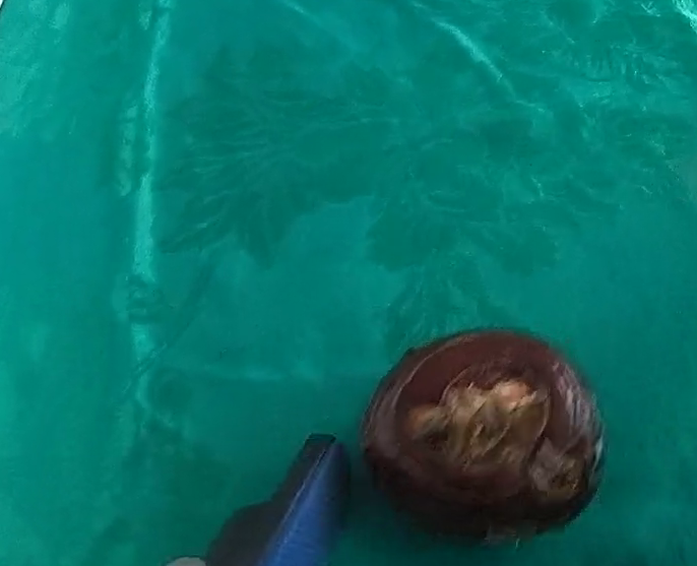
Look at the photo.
[request] Give a pixel on a dark brown fruit, and its distance along the optical axis in mm.
[reply] [485, 433], 107 mm
